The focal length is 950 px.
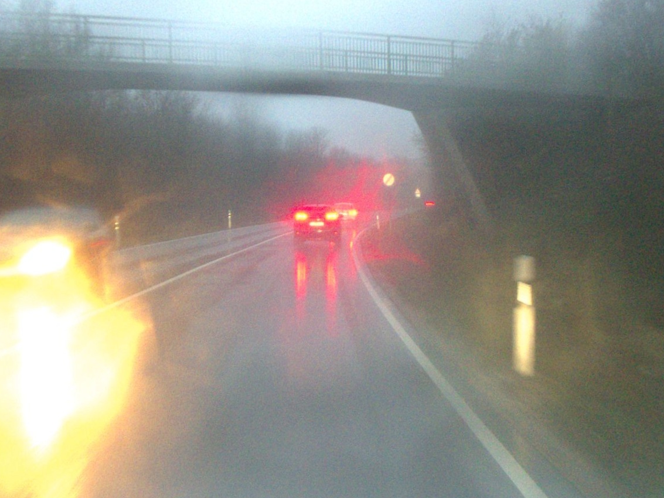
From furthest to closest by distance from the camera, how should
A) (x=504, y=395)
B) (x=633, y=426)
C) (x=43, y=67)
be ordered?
(x=43, y=67) → (x=504, y=395) → (x=633, y=426)

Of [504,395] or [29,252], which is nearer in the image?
[504,395]

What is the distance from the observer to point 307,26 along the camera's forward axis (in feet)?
98.0

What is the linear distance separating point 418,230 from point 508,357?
38487 mm

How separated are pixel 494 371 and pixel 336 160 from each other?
127 feet

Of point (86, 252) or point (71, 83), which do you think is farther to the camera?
point (71, 83)

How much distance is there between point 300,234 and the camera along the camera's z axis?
34.1 metres

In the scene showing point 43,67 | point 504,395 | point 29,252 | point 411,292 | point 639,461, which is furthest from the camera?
point 43,67

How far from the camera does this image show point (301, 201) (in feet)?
111

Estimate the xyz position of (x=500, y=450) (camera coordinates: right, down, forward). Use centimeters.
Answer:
(109, 124, 622)

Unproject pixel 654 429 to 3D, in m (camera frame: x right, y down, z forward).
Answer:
(2.33, 1.23, 6.93)

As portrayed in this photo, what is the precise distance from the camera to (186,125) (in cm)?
7528

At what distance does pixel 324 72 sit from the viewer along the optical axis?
30.1 metres

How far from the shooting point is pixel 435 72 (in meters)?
31.9

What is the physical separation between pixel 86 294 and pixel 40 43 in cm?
1542

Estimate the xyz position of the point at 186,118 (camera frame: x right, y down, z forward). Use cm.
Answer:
(-1171, -1000, 7545)

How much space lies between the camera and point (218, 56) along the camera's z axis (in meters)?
32.1

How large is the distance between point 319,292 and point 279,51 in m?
8.29

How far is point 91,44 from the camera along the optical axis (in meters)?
27.0

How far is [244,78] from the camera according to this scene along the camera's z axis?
95.4 ft

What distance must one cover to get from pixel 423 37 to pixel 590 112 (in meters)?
10.1

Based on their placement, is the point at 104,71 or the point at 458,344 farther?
the point at 104,71

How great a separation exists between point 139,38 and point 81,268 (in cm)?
1622
